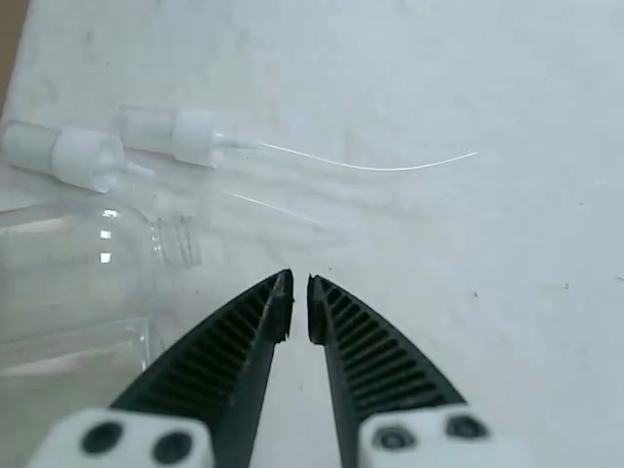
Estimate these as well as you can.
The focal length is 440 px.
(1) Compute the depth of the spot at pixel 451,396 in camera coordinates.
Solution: Around 87 mm.
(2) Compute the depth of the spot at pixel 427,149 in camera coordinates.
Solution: Around 229 mm.
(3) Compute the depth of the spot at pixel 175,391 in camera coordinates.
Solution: Around 87 mm.
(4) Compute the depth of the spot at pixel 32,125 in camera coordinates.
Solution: Around 197 mm.
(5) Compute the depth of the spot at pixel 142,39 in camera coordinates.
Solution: Around 232 mm.
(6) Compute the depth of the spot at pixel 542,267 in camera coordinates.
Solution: Around 212 mm.
